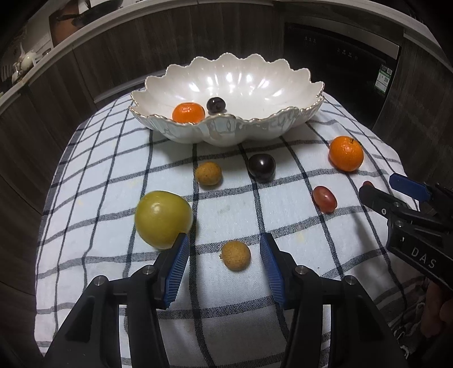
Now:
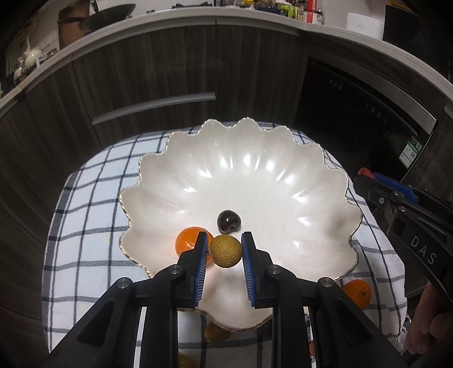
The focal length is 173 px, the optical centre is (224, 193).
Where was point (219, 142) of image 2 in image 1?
[206, 69]
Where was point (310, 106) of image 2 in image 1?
[293, 64]
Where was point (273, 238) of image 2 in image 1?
[254, 113]
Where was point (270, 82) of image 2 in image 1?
[253, 47]
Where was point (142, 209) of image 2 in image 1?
[145, 101]
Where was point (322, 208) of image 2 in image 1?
[295, 93]
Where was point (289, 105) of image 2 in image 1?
hidden
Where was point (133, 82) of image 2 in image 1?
[130, 60]
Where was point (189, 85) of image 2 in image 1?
[180, 57]
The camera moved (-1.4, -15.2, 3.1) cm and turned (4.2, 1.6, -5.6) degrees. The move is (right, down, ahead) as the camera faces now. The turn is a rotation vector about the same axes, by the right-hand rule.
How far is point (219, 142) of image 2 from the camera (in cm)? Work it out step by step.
Same point in image 1: (206, 69)
Lens distortion: too large to triangulate
Depth ≈ 27.1 cm
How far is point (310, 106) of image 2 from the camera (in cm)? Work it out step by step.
Same point in image 1: (293, 64)
Lens distortion: too large to triangulate
Depth ≈ 63.6 cm
